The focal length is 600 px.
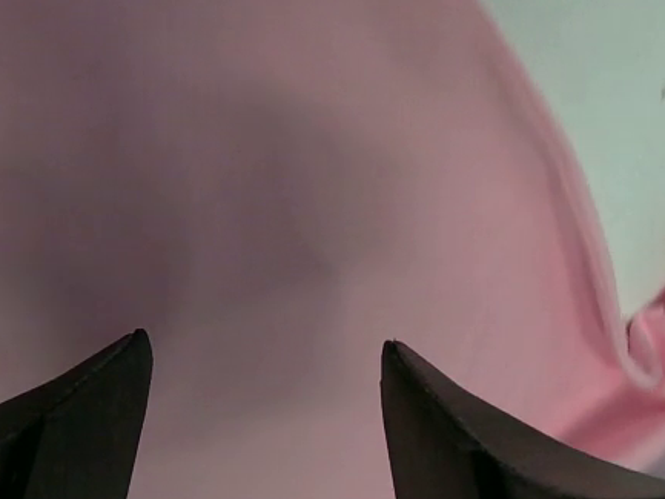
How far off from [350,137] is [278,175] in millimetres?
22

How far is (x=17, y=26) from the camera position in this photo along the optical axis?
113 millimetres

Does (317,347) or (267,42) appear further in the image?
(317,347)

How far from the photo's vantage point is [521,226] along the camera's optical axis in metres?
0.210

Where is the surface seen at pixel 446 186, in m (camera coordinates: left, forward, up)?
(-0.034, 0.185, 0.019)

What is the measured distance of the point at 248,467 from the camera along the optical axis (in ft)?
0.650

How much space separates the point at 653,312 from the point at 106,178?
9.80 inches

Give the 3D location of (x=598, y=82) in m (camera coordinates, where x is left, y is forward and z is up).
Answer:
(-0.083, 0.197, 0.052)

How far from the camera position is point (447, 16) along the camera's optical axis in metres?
0.159

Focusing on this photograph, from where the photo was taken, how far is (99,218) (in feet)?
0.448

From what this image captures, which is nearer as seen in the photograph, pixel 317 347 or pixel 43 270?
pixel 43 270

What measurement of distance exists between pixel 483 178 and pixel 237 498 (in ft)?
0.441

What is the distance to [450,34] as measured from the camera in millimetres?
162

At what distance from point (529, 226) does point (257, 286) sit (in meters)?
0.100

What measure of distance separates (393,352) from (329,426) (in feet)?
0.275

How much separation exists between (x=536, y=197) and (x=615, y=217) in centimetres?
4.6

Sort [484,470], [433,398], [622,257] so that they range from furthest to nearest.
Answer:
[622,257]
[433,398]
[484,470]

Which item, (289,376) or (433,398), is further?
(289,376)

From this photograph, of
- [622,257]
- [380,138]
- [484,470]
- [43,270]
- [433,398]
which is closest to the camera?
[484,470]

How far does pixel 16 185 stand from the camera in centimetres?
12.5

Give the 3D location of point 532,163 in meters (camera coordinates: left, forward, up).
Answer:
(-0.063, 0.199, 0.027)

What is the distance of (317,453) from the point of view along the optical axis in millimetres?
212

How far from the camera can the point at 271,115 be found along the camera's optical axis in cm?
14.7
